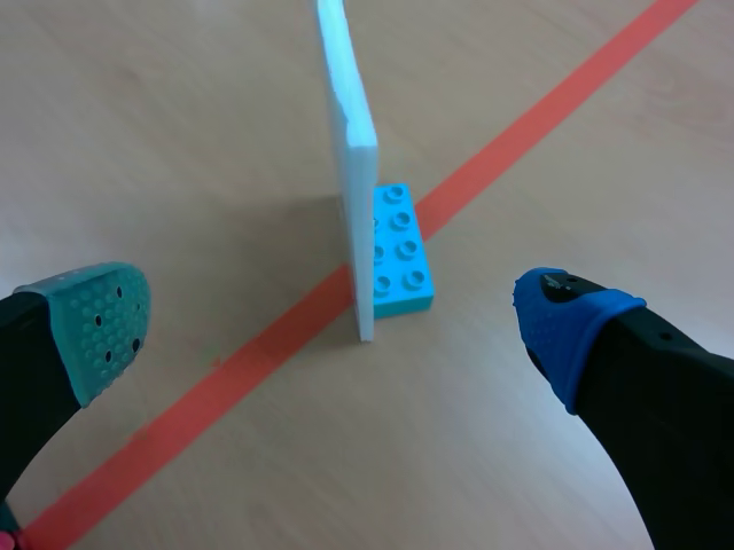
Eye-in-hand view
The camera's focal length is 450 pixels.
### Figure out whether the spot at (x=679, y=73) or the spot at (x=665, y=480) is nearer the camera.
the spot at (x=665, y=480)

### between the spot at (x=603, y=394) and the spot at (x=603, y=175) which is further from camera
the spot at (x=603, y=175)

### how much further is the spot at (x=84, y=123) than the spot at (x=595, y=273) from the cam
59 millimeters

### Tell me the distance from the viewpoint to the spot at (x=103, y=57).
315 millimeters

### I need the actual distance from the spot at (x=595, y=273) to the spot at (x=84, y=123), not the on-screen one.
326 millimeters

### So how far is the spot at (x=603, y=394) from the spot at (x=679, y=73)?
293 millimeters

